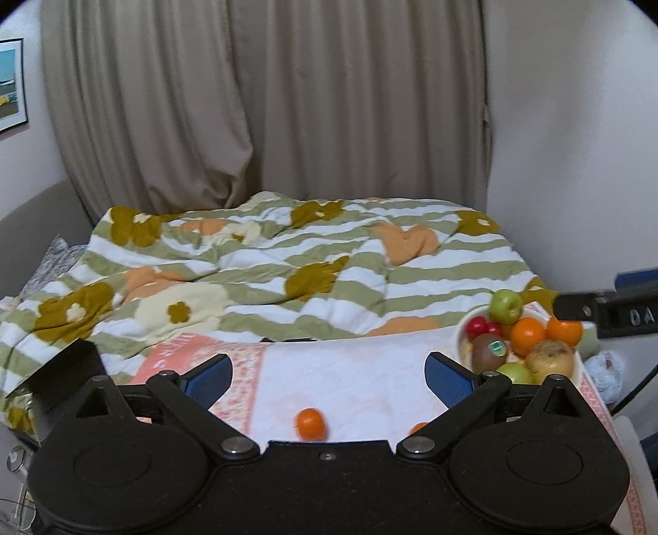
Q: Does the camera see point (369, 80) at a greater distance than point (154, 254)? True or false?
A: true
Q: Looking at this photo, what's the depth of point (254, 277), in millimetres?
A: 884
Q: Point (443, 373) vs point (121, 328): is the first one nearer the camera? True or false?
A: true
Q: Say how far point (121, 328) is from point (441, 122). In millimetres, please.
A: 1524
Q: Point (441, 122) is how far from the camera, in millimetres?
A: 1244
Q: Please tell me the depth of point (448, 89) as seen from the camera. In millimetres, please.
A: 1126
